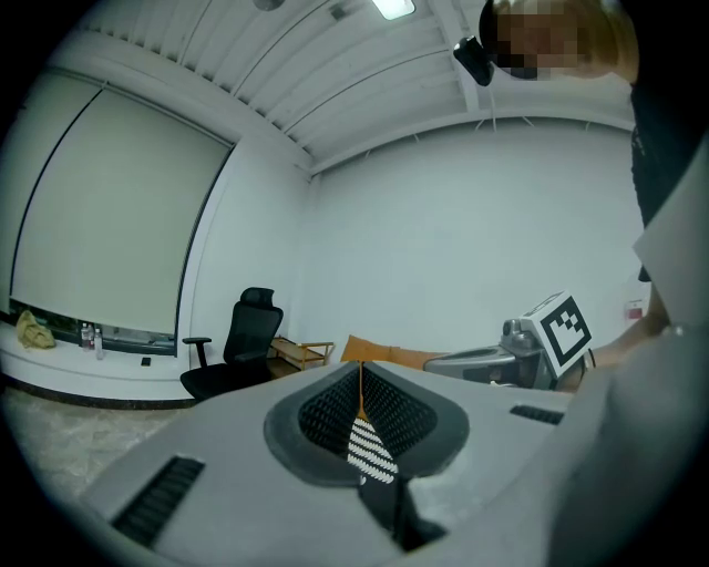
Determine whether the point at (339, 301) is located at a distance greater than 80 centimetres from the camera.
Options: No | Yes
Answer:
Yes
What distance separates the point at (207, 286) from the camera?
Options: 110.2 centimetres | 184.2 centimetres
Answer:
110.2 centimetres
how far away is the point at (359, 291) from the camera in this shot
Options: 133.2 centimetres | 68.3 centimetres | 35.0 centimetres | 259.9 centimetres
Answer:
133.2 centimetres
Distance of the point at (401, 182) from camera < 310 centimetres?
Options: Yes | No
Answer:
Yes
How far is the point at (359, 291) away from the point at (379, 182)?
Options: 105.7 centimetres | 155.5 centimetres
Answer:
105.7 centimetres
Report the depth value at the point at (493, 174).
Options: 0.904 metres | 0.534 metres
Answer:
0.904 metres
